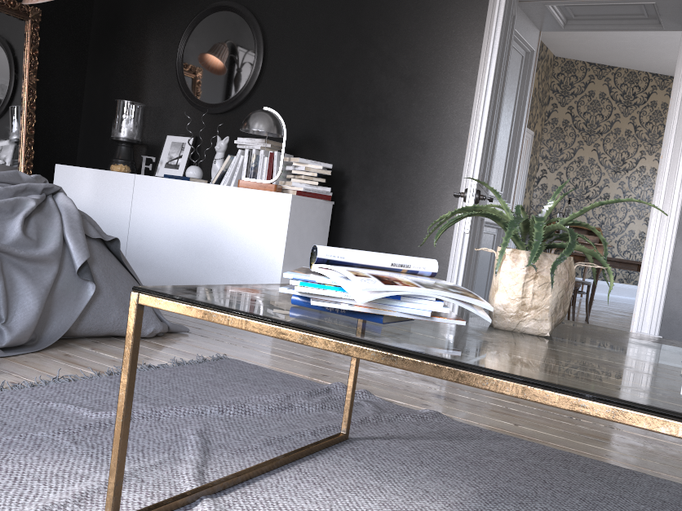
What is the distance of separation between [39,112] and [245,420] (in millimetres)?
4926

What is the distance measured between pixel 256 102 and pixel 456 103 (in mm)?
1712

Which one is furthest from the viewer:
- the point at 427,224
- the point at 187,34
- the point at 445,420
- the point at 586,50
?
the point at 586,50

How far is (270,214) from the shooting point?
4985 mm

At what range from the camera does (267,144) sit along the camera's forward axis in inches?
213

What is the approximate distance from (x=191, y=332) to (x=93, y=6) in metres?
4.13

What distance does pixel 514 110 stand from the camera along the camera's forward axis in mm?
5349

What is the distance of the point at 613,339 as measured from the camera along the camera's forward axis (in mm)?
1832

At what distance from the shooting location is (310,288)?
1481 mm

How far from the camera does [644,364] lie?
4.80ft

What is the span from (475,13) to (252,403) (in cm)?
341

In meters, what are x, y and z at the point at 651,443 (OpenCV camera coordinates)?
(1.34, 0.81, 3.10)

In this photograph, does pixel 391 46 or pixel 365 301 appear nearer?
pixel 365 301

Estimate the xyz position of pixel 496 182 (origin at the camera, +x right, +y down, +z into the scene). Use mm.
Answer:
(1126, -525, 5253)

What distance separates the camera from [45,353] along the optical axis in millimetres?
3190

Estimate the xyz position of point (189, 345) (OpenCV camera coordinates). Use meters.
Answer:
(-0.79, 0.47, 3.77)

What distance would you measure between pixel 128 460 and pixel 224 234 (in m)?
3.23

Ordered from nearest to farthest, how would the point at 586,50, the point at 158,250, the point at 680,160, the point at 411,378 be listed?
the point at 411,378, the point at 680,160, the point at 158,250, the point at 586,50

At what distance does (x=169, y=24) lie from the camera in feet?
20.9

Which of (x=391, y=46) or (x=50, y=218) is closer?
(x=50, y=218)

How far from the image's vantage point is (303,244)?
5.11 m

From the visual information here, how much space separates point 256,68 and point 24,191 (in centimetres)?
268

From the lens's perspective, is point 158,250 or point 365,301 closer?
point 365,301
